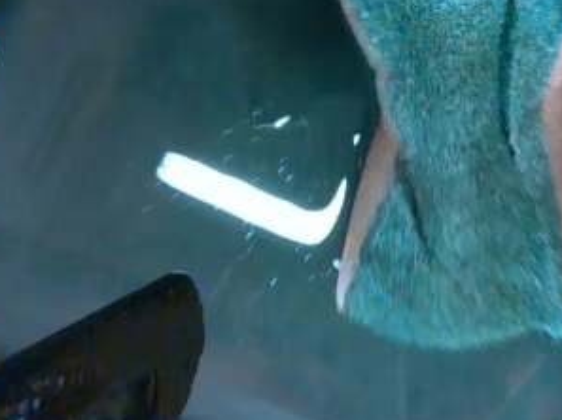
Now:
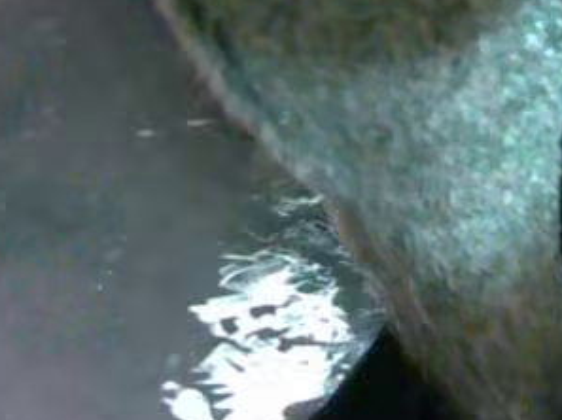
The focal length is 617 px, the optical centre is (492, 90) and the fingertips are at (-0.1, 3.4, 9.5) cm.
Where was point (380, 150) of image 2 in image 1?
[418, 19]
